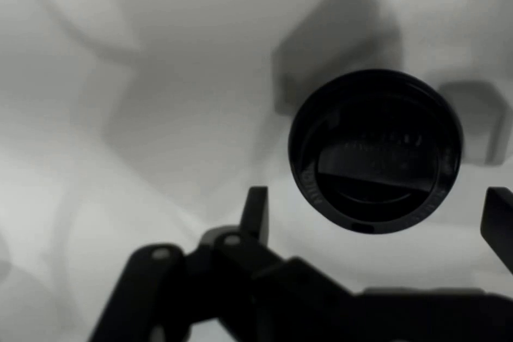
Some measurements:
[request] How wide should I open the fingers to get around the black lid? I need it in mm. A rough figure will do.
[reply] 75 millimetres.
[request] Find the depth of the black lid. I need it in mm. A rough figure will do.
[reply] 166 millimetres.
